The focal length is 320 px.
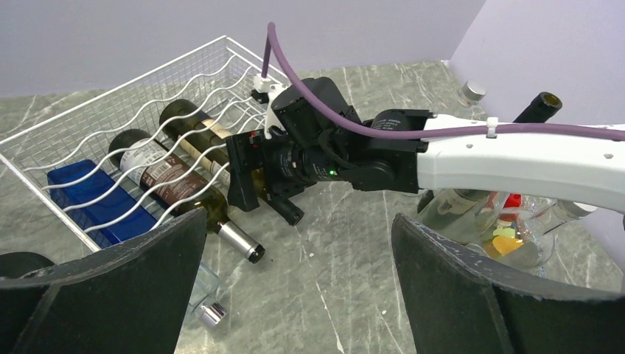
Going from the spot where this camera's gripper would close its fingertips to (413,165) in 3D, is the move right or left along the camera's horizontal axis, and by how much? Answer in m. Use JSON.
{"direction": "right", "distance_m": 0.104}

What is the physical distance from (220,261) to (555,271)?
612 mm

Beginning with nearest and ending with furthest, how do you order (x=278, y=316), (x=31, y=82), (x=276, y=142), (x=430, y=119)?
(x=430, y=119) → (x=276, y=142) → (x=278, y=316) → (x=31, y=82)

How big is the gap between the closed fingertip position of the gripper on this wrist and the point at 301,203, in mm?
426

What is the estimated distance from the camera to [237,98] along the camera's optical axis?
690 mm

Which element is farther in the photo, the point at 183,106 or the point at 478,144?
the point at 183,106

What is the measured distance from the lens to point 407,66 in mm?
886

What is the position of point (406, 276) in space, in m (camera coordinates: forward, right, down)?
(0.127, 0.038, 0.039)

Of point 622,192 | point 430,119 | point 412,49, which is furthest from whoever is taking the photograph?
point 412,49

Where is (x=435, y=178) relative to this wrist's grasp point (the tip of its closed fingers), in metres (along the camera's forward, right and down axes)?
(0.158, 0.126, -0.018)

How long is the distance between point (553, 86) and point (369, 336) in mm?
680

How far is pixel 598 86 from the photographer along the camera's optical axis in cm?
63.3

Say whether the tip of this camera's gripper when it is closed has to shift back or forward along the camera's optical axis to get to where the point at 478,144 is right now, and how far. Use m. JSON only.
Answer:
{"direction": "forward", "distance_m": 0.134}

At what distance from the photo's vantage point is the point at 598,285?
59.8 centimetres

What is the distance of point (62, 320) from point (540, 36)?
934 mm

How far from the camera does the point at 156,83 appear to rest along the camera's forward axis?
0.667m

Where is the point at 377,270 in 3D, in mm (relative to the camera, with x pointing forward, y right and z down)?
(530, 110, 152)

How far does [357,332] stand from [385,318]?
49mm

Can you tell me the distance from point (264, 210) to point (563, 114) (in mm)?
687

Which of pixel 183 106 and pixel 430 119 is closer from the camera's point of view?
pixel 430 119

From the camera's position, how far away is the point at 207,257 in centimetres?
48.8

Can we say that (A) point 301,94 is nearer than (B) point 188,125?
Yes

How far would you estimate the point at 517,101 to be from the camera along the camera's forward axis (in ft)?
2.593

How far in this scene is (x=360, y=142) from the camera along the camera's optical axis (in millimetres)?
325

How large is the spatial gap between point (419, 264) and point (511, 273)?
0.117ft

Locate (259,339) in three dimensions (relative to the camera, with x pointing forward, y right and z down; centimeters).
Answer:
(43.9, -7.3, 22.2)

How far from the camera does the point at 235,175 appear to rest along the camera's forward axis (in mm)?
418
